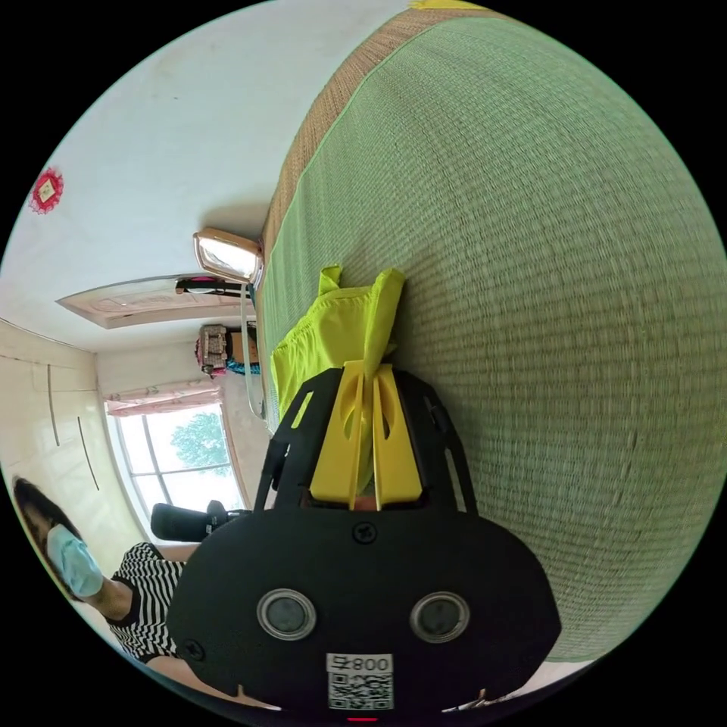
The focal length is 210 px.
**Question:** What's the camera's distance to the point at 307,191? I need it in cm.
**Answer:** Approximately 32.6 centimeters

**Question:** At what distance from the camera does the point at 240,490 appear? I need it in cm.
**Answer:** Approximately 281.6 centimeters

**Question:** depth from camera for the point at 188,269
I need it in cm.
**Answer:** Approximately 94.3 centimeters

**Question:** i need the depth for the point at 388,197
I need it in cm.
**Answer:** Approximately 15.6 centimeters

